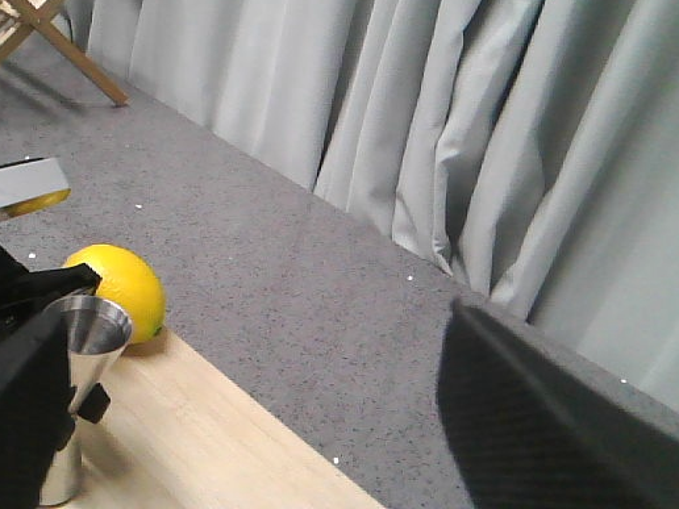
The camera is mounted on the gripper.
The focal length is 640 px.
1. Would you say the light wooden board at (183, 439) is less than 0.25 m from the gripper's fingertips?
No.
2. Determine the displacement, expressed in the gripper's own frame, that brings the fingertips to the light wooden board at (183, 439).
Left by 0.051 m, then down by 0.239 m, then forward by 0.241 m.
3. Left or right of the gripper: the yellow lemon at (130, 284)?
Left.
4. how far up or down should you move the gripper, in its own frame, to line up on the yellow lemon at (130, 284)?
Down by 0.162 m.
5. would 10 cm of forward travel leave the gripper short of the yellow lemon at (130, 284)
Yes.
